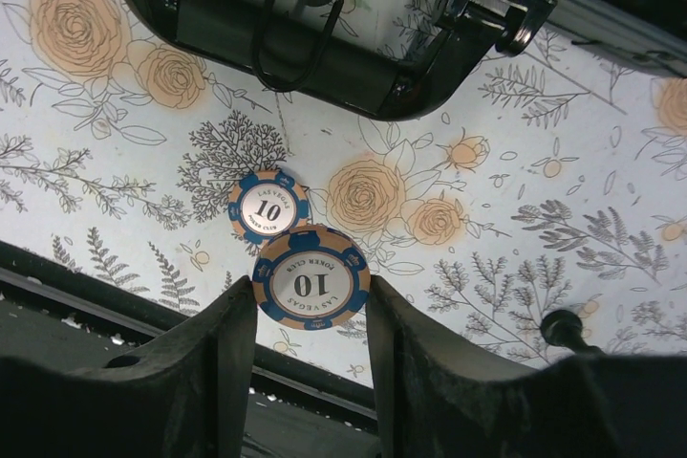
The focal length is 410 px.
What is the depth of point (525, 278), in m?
0.239
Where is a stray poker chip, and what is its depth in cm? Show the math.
Pixel: (311, 271)
Endpoints: (253, 277), (370, 277)
Size in pixels = 370 - 253 = 117 px
Physical size ≈ 3.8 cm
Depth = focal length · physical size / size in pixels = 410 · 3.8 / 117 = 13.3 cm
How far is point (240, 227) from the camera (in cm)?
21.1
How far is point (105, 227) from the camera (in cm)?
20.8
